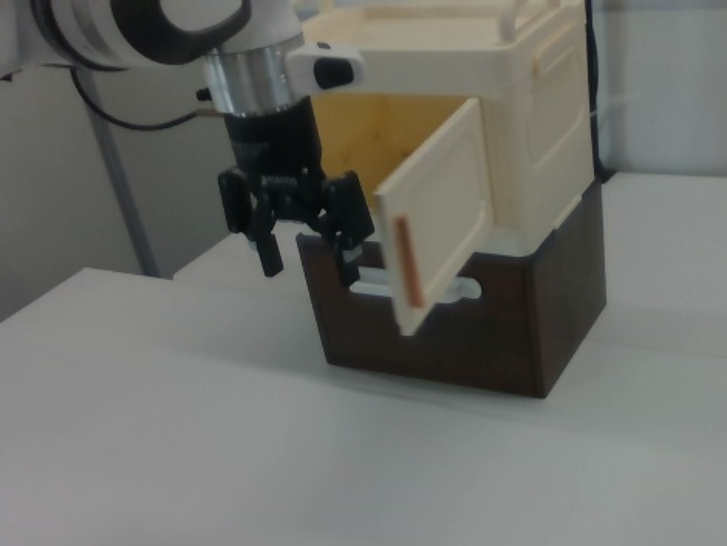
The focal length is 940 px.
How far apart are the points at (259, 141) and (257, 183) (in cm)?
6.5
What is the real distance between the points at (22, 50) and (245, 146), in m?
0.18
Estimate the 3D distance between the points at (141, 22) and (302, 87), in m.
0.15
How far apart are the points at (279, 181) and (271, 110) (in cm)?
7.0
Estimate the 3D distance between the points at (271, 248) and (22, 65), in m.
0.27
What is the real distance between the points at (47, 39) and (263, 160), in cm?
18.2
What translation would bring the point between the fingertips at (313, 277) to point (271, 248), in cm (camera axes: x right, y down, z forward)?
-4.1, -2.9, 1.0
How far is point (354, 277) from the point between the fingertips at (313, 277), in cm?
5.5
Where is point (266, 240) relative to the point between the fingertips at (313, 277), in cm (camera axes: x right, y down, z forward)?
-4.4, -3.5, 0.3
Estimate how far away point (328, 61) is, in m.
0.77
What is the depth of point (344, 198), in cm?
79.9
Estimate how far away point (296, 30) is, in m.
0.76
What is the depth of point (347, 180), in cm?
80.3
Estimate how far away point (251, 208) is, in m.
0.89
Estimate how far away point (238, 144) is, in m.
0.79
